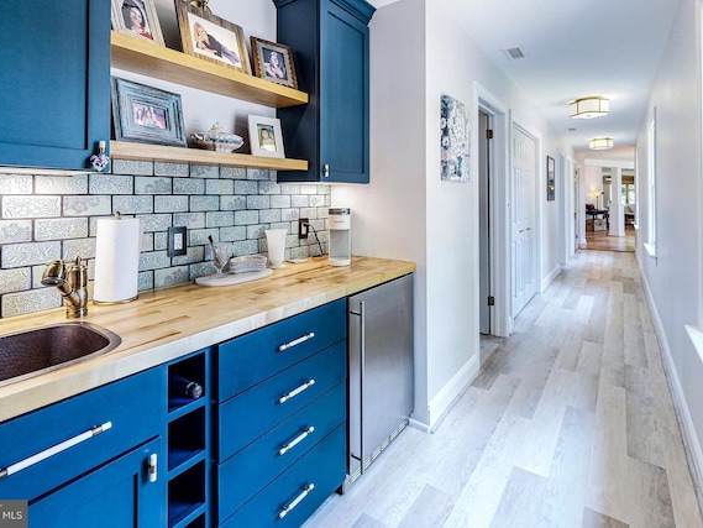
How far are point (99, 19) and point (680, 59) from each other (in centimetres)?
315

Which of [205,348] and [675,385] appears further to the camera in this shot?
[675,385]

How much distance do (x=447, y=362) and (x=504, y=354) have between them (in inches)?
44.2

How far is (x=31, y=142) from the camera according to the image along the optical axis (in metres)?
1.06

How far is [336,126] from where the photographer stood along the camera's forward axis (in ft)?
7.15

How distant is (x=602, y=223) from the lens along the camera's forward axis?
17.2 meters

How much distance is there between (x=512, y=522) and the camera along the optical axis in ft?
5.50

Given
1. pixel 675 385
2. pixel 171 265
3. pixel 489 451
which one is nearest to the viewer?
pixel 171 265

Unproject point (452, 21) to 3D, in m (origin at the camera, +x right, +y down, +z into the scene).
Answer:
(0.64, -1.54, 2.62)

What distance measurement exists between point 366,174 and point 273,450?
161 cm

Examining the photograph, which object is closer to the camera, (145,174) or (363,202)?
(145,174)

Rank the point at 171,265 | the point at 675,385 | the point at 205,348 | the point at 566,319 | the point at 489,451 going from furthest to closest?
1. the point at 566,319
2. the point at 675,385
3. the point at 489,451
4. the point at 171,265
5. the point at 205,348

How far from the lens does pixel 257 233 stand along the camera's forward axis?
2144 millimetres

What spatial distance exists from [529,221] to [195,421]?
16.0 ft

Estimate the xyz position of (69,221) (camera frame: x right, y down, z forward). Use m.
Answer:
(-0.99, -0.15, 1.41)

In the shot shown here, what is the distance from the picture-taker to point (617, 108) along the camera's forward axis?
5.52m

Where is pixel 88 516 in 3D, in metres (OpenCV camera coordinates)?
(-0.59, 0.56, 0.89)

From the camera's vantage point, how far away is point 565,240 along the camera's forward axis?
8392 millimetres

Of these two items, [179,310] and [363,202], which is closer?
[179,310]

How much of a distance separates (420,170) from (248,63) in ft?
3.38

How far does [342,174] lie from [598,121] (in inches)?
233

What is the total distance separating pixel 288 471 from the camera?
4.81ft

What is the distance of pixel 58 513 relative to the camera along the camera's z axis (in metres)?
0.84
